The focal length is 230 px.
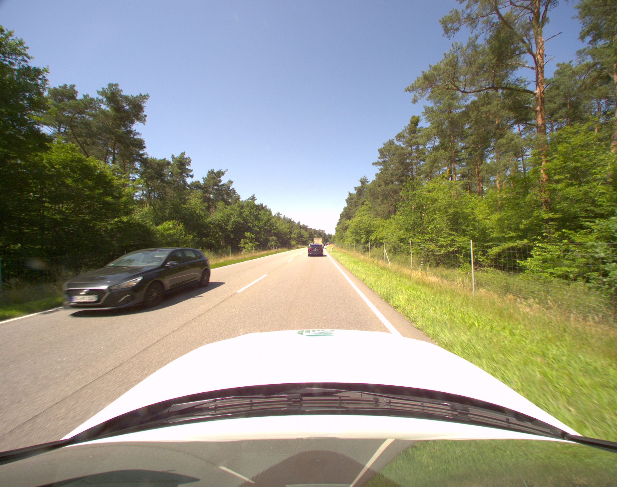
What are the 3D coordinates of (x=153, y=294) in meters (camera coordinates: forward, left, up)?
(6.41, 4.41, -1.43)

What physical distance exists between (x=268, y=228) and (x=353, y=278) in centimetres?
5304

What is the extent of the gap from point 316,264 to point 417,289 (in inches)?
402

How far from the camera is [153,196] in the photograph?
125 feet

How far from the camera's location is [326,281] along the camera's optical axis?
9151mm

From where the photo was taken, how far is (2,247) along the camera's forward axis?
1325 centimetres

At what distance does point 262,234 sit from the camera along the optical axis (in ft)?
204

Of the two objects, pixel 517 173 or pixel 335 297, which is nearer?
pixel 335 297

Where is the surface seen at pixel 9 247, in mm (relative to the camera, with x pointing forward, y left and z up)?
(14431, 18937, -316)

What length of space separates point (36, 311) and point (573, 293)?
48.0 feet

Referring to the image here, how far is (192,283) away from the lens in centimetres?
764

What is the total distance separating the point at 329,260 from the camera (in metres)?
20.9

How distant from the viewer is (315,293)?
7.12 m

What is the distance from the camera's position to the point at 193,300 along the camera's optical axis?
6.26m

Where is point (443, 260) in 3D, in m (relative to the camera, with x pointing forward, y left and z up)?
(18.20, -10.30, -1.44)

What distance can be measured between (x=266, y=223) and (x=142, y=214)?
1729 inches

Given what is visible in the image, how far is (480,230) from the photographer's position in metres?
15.6

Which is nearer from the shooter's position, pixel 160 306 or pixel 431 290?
pixel 160 306

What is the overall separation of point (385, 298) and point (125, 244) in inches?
681

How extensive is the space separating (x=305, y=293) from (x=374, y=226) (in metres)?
33.9

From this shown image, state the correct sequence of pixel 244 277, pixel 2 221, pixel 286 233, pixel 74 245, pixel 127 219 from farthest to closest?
pixel 286 233
pixel 127 219
pixel 74 245
pixel 2 221
pixel 244 277

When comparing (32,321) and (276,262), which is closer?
(32,321)

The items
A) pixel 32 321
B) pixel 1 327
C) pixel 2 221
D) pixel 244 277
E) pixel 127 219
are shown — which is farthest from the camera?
pixel 127 219
